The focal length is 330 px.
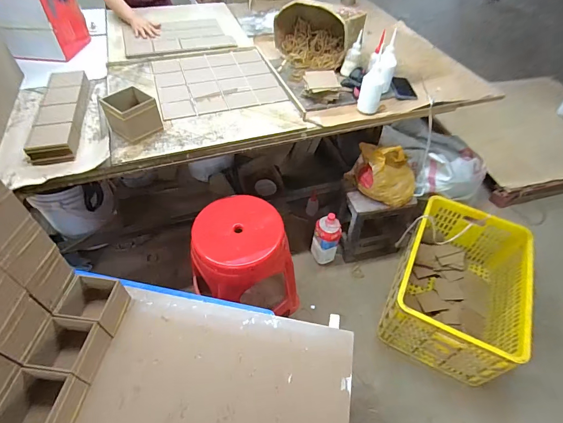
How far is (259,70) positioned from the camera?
128.6 centimetres

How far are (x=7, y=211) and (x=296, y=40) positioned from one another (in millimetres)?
1183

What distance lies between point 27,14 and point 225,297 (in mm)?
1209

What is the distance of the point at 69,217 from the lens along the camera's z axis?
4.645 ft

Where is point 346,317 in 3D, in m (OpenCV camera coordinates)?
(0.284, 0.462, 1.436)

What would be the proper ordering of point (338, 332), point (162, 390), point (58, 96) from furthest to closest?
point (58, 96) > point (338, 332) > point (162, 390)

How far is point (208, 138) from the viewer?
1.029 meters

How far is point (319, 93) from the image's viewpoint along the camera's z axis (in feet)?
3.848

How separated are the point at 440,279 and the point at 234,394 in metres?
1.075

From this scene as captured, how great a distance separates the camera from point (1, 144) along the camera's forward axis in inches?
39.89

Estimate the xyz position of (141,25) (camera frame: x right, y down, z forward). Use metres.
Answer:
(-0.640, -0.852, 1.520)

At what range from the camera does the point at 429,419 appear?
113.4cm

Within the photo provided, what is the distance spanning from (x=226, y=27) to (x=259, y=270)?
114.4 cm

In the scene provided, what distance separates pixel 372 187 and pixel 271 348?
733 mm

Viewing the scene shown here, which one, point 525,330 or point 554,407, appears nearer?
point 525,330

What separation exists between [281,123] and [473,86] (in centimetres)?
78.7

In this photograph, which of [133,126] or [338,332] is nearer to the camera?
[338,332]

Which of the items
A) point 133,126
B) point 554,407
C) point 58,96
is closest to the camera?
point 133,126

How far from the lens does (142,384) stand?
798 mm

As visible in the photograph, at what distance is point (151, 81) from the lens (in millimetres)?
1232

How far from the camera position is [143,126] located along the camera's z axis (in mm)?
1005

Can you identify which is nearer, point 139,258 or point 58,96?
point 58,96

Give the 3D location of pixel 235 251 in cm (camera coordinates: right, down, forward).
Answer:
(-14.7, 12.8, 105.2)
